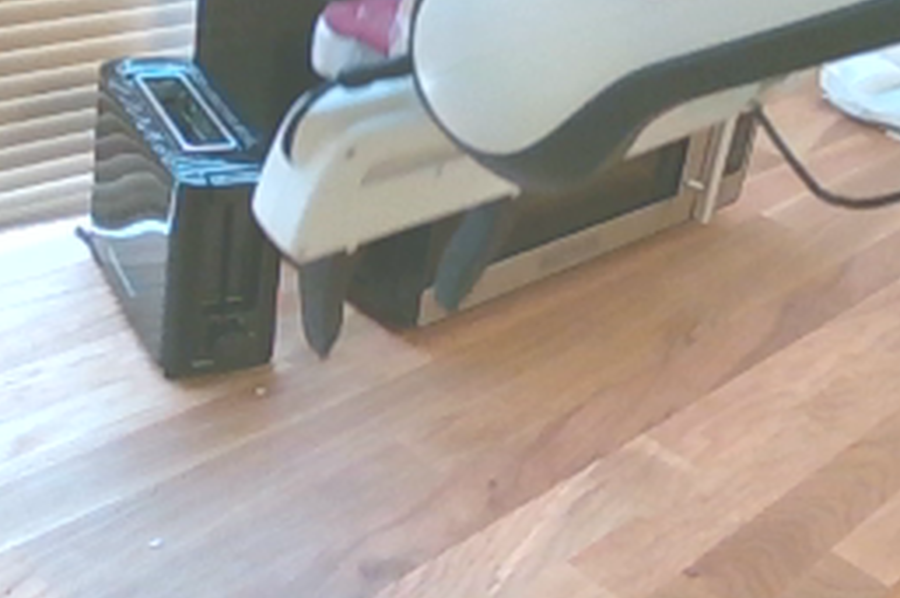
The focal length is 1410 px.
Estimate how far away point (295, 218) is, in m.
0.61
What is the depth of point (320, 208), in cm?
60.8
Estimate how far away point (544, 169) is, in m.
0.47
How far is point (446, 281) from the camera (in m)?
0.77
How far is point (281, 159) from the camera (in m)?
0.61
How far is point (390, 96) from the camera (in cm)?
61.1
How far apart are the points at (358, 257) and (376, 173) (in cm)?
6.2
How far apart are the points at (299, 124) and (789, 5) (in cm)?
24.5
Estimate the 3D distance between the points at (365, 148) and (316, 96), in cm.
3.4
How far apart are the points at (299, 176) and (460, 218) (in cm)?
16.1
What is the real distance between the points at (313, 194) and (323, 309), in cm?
10.8
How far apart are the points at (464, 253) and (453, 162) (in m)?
0.11
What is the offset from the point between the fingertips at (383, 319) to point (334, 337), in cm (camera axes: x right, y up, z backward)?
-2.2, -0.5, 4.4
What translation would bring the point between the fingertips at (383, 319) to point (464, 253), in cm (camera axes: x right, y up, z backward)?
4.3, 3.6, 0.1
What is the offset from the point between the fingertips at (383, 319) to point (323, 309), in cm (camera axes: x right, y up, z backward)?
-2.6, 1.0, 5.9
